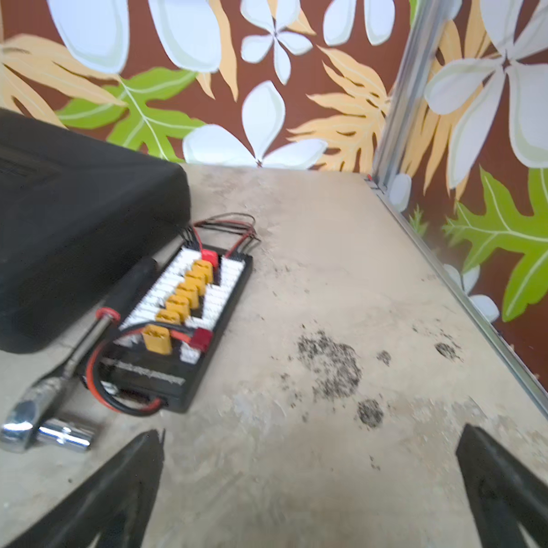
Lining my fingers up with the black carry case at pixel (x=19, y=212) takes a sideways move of 0.194 metres left.
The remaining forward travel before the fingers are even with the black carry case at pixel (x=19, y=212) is 0.136 metres.
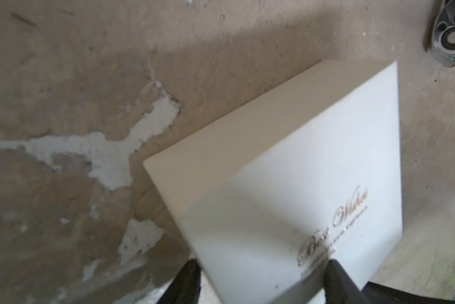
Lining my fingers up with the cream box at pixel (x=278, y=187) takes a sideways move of 0.004 metres right.
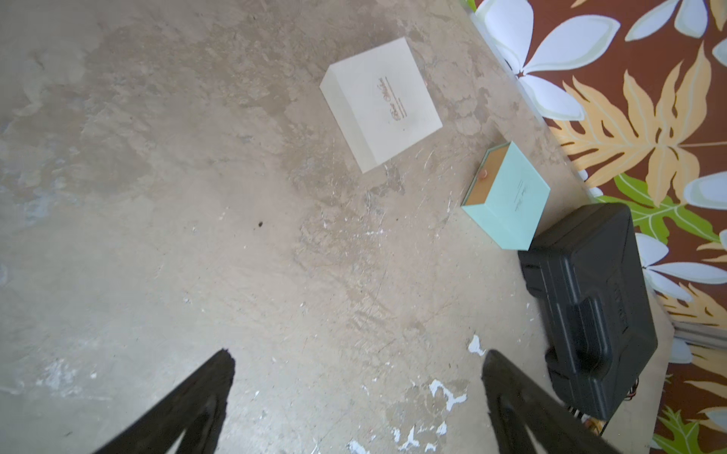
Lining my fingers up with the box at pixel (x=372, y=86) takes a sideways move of 0.011 metres right.
